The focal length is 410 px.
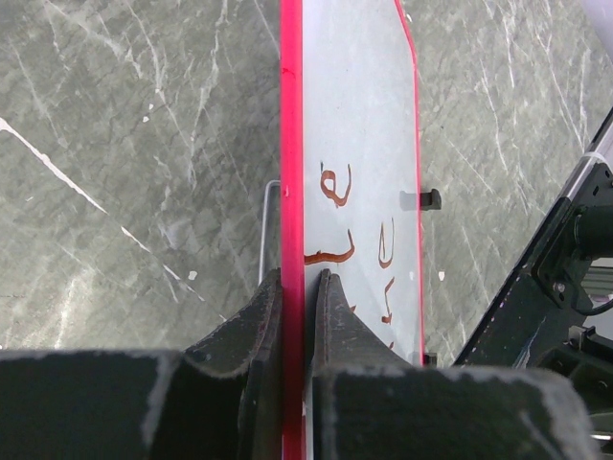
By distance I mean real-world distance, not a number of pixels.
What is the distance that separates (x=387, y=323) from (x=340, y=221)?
103 millimetres

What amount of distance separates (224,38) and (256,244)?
6.67 inches

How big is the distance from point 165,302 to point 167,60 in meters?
0.183

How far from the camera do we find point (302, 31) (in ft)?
0.434

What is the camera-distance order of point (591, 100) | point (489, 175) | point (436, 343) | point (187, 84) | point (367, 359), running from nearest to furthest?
point (367, 359) → point (187, 84) → point (436, 343) → point (489, 175) → point (591, 100)

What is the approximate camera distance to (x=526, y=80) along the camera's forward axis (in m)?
0.482

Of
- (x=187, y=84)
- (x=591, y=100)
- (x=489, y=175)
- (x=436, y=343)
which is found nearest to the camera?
(x=187, y=84)

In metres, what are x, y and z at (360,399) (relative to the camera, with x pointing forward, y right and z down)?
(0.032, 0.004, 0.013)

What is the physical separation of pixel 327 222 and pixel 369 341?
0.072 m

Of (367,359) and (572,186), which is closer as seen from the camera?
(367,359)

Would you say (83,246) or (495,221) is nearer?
(83,246)

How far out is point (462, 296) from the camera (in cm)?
42.5

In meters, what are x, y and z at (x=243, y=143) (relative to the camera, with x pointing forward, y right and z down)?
(0.341, -0.051, -0.071)

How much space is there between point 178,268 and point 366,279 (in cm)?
16.9

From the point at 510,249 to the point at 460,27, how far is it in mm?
252

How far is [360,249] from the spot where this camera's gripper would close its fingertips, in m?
0.052

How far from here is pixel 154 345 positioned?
307 millimetres

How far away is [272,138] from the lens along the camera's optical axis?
35.1 cm

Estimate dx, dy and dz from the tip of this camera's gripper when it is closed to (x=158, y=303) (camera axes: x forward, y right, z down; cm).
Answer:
(16.0, -10.9, 3.6)

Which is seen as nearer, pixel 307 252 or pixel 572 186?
pixel 307 252

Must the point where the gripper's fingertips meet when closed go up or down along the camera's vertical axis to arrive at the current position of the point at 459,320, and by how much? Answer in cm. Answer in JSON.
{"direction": "down", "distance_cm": 7.6}

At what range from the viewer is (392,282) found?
257 mm

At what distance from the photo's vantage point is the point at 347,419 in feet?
0.104

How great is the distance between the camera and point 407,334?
29.8 cm

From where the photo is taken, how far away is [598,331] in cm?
51.1

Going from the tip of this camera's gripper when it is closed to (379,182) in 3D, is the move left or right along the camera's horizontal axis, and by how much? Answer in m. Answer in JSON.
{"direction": "right", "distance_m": 0.042}

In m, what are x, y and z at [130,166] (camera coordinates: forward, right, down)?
(0.307, -0.128, -0.046)
